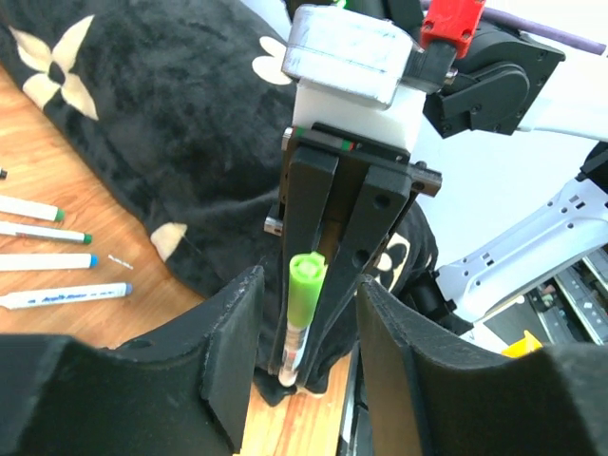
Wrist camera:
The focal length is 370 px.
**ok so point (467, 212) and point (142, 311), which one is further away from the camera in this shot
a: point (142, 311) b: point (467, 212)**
b: point (467, 212)

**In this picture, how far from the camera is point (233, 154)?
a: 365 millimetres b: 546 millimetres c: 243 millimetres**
a: 365 millimetres

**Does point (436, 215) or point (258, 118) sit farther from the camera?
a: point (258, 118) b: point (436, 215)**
b: point (436, 215)

